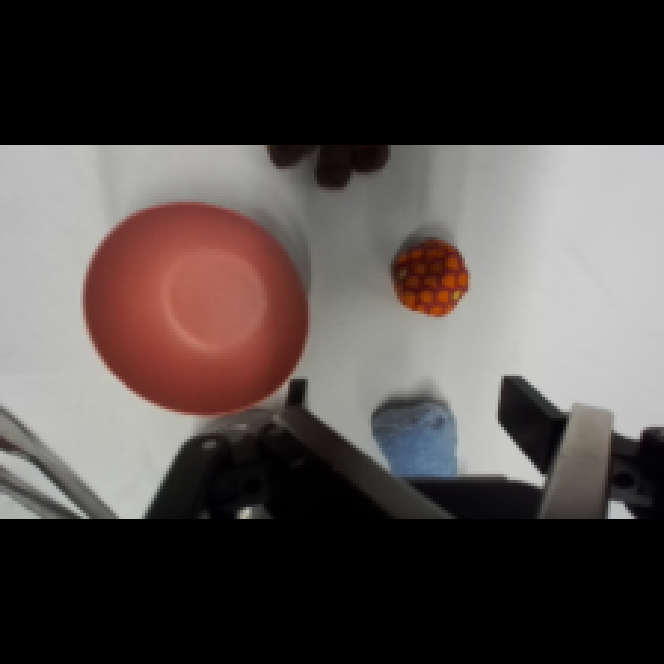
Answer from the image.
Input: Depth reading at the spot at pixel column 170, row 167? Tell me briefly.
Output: 29.9 centimeters, roughly.
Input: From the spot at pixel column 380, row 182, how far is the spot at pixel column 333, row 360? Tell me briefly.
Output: Looks like 17.1 centimeters.
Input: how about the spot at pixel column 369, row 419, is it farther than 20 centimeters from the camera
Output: Yes.
